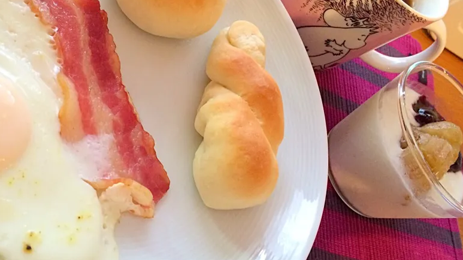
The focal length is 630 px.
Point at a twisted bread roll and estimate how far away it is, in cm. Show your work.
Location: (237, 123)
Edges: (235, 208), (242, 21)
Size in pixels = sqrt((242 - 235)^2 + (208 - 21)^2) = 187 px
True size: about 9.5 cm
Depth = focal length * true size / size in pixels = 630 * 9.5 / 187 = 32.0 cm
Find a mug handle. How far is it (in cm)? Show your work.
Location: (409, 59)
Edges: (370, 65), (445, 38)
Size in pixels = sqrt((445 - 370)^2 + (65 - 38)^2) = 80 px
True size: about 4.8 cm
Depth = focal length * true size / size in pixels = 630 * 4.8 / 80 = 37.8 cm
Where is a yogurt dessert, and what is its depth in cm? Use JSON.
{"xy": [393, 160], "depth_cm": 34.6}
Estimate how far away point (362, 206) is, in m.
0.365
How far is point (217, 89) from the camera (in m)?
0.331
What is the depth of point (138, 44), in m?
0.337
